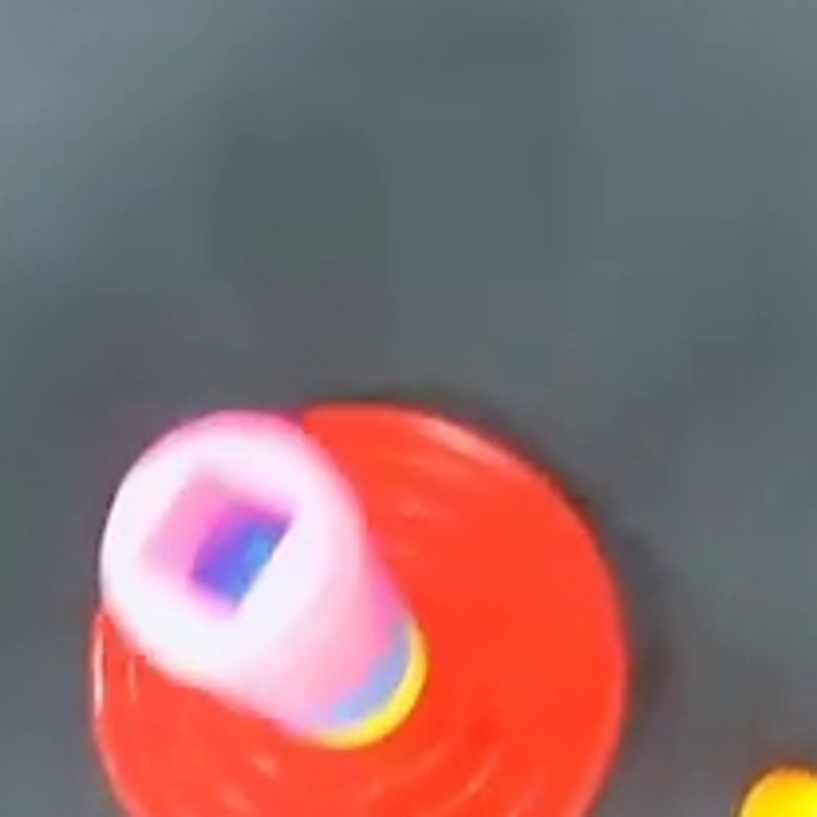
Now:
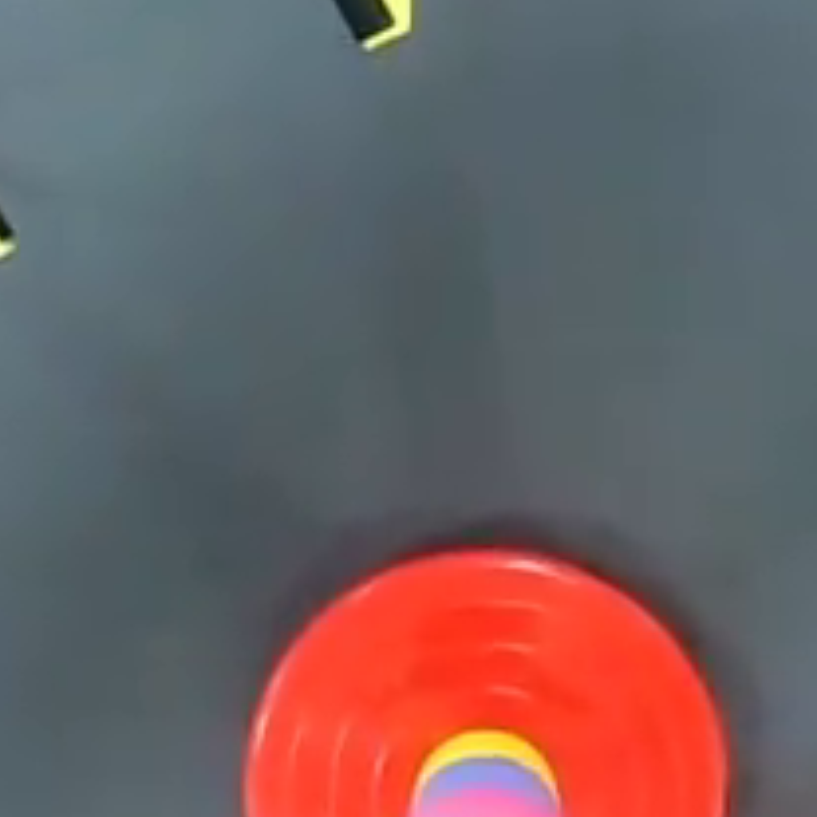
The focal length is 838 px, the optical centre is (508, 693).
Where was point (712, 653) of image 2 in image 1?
[604, 517]
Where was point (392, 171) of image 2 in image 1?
[277, 106]
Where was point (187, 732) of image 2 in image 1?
[47, 632]
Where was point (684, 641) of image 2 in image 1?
[572, 505]
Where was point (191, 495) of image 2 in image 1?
[68, 397]
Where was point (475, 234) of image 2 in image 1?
[351, 149]
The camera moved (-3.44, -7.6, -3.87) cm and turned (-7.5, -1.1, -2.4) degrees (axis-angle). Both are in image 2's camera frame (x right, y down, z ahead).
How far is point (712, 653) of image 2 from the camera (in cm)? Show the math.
Match in image 1: (604, 517)
Lens distortion: small
Without the rotation = (604, 517) rotated by (7.5, 1.1, 2.4) degrees = (634, 403)
Parallax in y = 403 - 653 = -250 px
Pixels from centre = 403 - 693 = -290 px
Depth = (focal length × move down - pixels from centre × move ahead) / parallax = (838 × (-7.6) - (-290) × (-3.87)) / (-250) = (-6368.8 - 1122.3) / (-250) = -7491.1 / (-250) = 30.0 cm
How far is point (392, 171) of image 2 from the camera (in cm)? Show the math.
Match in image 1: (277, 106)
Lens distortion: too large to triangulate
Estimated depth ≈ 27.9 cm
